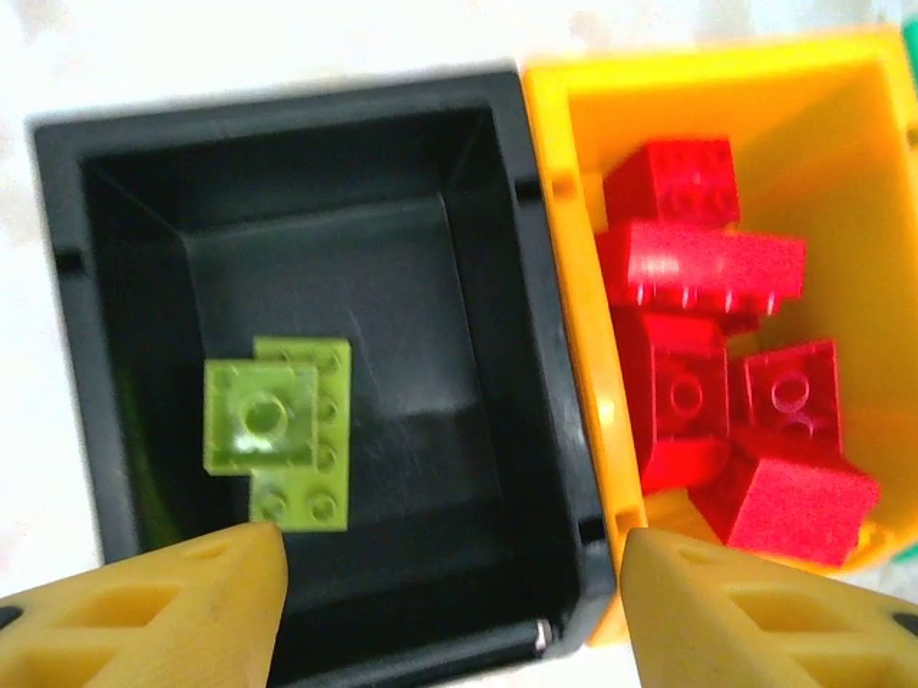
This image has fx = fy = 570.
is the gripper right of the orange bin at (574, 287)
No.
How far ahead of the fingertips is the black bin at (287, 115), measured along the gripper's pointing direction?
8.0cm along the approach axis.
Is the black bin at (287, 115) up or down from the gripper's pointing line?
Move the gripper up.
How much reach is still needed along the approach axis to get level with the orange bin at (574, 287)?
Looks like 6.9cm.
